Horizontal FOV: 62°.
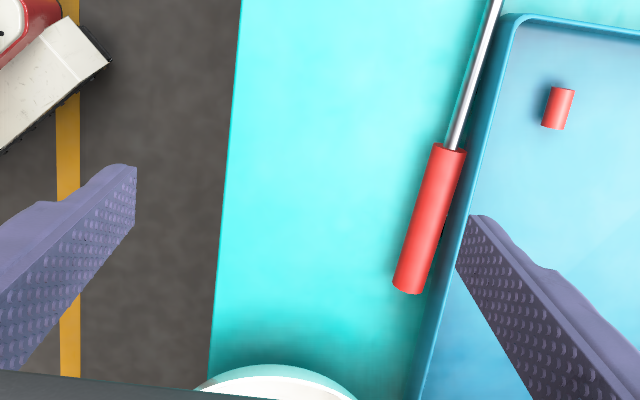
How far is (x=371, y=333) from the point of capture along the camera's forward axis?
0.391 meters

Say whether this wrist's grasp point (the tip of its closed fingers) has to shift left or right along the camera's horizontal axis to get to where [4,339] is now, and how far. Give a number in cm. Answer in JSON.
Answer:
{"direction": "left", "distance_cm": 6.1}

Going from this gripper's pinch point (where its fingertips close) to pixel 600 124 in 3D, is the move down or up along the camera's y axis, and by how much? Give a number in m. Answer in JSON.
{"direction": "up", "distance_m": 0.056}

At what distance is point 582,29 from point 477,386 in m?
0.263

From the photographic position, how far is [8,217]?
119.5cm

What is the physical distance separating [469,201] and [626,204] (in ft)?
0.406

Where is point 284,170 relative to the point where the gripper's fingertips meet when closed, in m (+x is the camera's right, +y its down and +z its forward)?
(-0.016, -0.027, 0.139)

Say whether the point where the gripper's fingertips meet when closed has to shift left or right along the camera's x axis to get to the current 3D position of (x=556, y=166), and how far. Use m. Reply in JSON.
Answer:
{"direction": "right", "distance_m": 0.162}

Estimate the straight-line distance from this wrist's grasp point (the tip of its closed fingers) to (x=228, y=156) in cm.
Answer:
14.9

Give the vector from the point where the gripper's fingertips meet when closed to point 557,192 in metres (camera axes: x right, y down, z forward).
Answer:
(0.166, -0.012, 0.147)

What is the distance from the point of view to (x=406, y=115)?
0.337 m

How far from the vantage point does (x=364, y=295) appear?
1.247 feet

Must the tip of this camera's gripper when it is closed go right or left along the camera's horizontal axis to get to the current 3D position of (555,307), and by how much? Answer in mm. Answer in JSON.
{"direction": "right", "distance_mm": 71}

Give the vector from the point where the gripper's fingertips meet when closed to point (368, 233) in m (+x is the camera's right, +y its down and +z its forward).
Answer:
(0.040, 0.016, 0.156)

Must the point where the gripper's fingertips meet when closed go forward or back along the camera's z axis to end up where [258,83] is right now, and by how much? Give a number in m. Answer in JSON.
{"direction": "forward", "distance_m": 0.119}

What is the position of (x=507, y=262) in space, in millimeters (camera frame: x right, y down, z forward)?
(60, 20, 169)

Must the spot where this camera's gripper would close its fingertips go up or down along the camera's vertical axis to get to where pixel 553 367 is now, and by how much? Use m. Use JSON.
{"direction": "down", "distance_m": 0.035}

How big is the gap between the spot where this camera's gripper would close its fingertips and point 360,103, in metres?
0.147

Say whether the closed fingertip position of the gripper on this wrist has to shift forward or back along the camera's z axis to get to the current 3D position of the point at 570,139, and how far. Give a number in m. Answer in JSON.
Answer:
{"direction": "forward", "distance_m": 0.135}

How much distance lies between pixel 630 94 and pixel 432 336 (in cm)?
20.0
